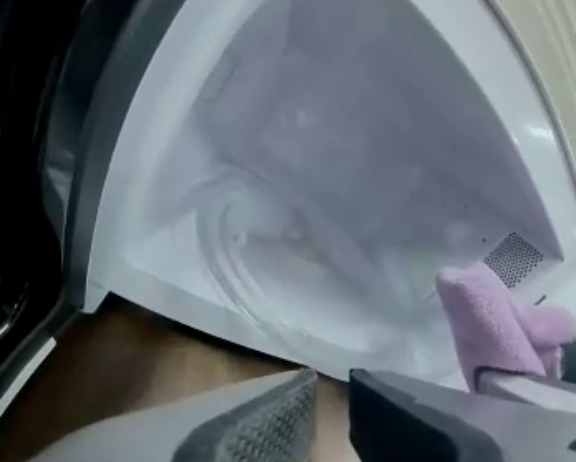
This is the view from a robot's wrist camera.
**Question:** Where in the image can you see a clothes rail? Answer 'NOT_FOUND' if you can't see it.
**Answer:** NOT_FOUND

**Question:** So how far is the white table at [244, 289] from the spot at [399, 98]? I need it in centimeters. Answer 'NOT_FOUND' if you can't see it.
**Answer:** NOT_FOUND

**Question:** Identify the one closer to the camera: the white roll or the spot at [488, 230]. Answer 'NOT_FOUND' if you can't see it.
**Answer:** NOT_FOUND

**Question:** the depth at the cloth? I need it in centimeters. Answer 'NOT_FOUND' if you can't see it.
**Answer:** 9.6 cm

